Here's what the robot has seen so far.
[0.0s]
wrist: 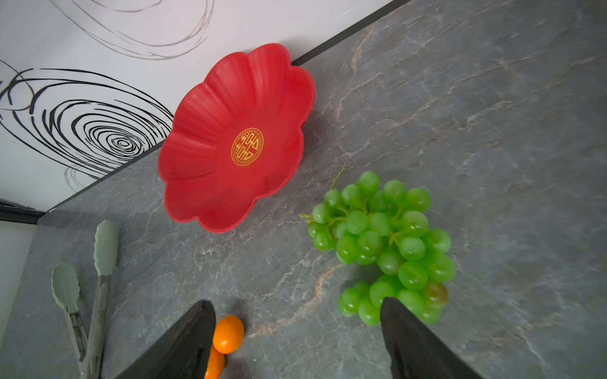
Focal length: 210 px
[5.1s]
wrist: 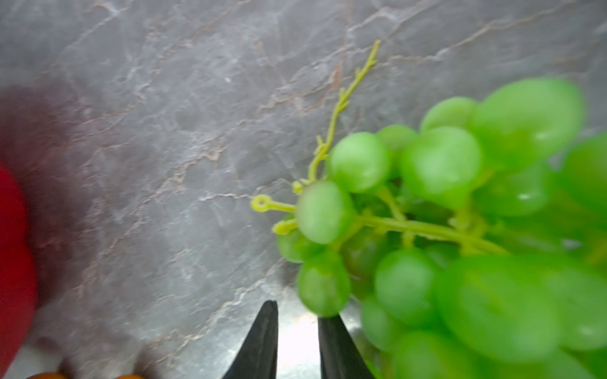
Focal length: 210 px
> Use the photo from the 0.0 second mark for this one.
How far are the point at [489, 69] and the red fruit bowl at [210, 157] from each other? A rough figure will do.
about 37 cm
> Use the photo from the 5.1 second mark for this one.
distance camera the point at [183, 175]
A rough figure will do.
about 11 cm
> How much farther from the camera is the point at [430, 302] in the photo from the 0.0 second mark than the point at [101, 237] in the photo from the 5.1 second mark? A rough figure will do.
2 cm
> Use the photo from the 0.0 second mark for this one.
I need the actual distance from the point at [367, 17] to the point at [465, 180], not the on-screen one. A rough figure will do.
about 27 cm
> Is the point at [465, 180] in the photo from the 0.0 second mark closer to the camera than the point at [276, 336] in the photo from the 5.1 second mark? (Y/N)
N
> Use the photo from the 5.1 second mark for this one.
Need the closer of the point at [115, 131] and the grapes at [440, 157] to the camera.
the grapes at [440, 157]
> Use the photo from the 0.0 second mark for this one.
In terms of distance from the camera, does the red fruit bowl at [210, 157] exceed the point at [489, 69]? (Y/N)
Y
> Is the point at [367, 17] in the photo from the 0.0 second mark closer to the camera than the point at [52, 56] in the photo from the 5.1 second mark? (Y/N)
N
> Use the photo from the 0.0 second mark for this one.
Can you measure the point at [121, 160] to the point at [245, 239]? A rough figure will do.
about 44 cm
